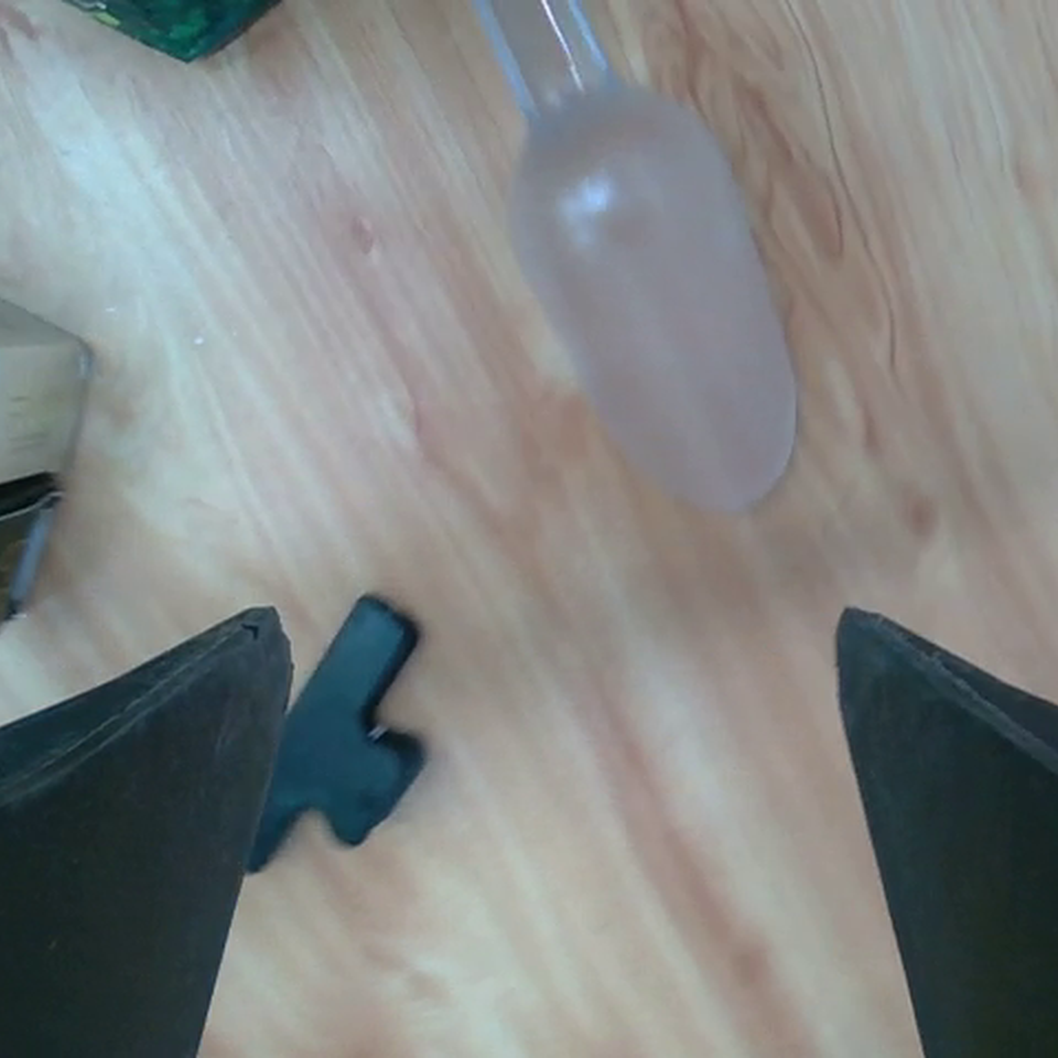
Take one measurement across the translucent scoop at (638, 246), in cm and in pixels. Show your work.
Physical size: about 6.3 cm
Edges: (528, 280), (743, 214)
Size in the image = sqrt((743 - 528)^2 + (280 - 214)^2) = 225 px
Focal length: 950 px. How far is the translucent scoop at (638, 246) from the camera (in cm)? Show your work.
Depth = focal length * physical size / size in the image = 950 * 6.3 / 225 = 26.6 cm
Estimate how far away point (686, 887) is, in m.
0.31
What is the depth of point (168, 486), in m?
0.28
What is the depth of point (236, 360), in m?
0.28
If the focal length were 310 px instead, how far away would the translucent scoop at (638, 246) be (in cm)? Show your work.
Depth = focal length * physical size / size in the image = 310 * 6.3 / 225 = 8.7 cm
